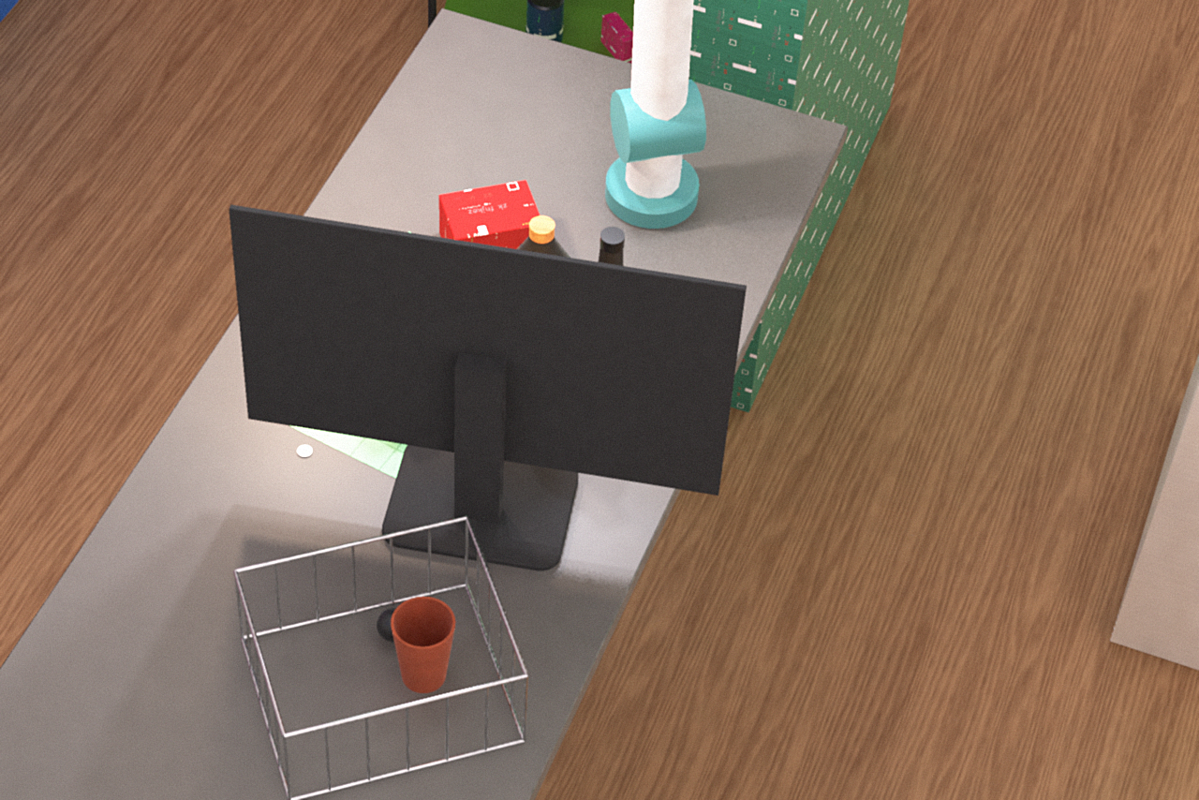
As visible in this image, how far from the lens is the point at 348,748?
278.9 cm

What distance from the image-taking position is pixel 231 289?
14.755 ft

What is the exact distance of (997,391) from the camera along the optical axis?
4424mm

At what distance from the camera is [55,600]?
2.905 m

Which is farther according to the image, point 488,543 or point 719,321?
point 488,543

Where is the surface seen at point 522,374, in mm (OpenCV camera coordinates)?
(-88, -29, 2825)

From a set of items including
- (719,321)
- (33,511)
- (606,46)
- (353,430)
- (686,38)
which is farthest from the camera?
(606,46)

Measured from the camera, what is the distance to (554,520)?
300.4 cm

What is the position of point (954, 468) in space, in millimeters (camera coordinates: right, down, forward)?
(617, 120, 4300)

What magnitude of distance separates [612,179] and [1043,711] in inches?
48.17

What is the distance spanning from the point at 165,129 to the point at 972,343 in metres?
1.595

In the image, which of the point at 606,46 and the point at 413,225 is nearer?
the point at 413,225

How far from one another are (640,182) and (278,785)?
1.011m

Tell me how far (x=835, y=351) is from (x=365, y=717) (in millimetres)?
1978

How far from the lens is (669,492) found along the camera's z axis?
3055 millimetres

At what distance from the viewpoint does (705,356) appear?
275.0 centimetres

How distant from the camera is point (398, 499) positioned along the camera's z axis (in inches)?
118.64
